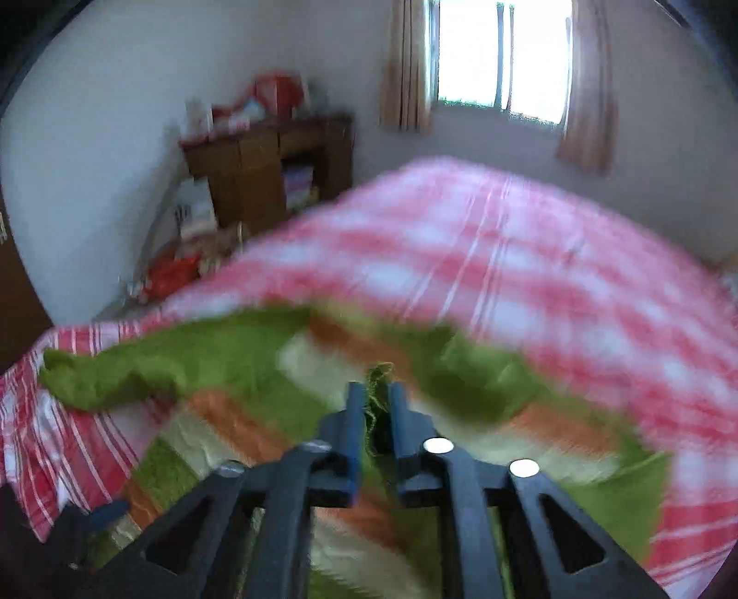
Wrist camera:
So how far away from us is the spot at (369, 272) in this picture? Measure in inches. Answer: About 14.5 inches.
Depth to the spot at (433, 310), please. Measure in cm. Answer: The depth is 31.8 centimeters.
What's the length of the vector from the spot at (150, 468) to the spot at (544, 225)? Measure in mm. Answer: 781 millimeters
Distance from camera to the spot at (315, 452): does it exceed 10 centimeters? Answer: No.
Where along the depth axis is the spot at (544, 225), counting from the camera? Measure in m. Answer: Estimated at 0.544 meters.
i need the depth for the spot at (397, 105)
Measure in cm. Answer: Around 153.9 centimeters.
